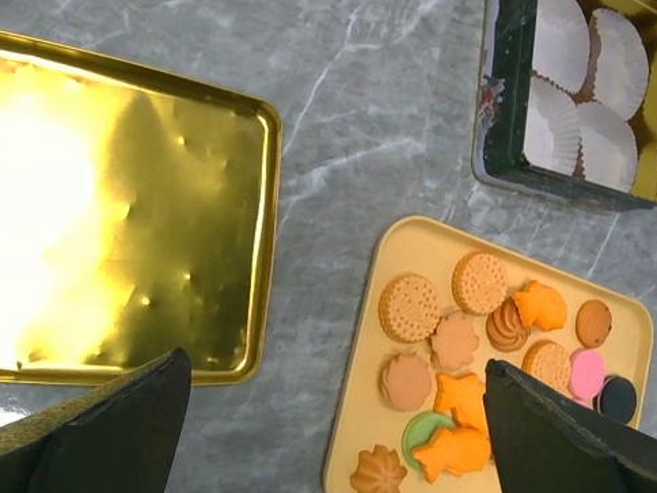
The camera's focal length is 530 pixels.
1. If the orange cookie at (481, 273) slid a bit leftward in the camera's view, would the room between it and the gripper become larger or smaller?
smaller
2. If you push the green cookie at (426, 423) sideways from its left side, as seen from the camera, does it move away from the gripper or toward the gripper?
away from the gripper
